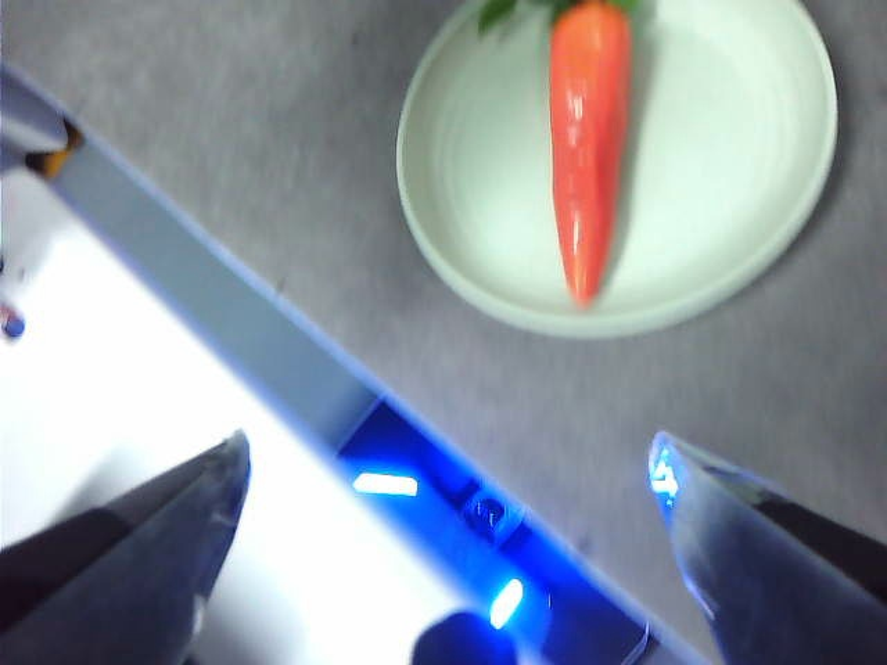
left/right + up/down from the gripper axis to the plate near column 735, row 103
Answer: right by 13.0 centimeters, up by 6.6 centimeters
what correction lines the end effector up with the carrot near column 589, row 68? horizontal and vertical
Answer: right by 6.1 centimeters, up by 8.0 centimeters
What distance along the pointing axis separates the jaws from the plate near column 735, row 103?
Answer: roughly 19.3 centimeters
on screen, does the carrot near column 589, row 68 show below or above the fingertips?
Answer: above
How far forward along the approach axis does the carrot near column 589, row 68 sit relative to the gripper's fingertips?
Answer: roughly 18.7 centimeters
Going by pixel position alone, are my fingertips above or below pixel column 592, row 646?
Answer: above
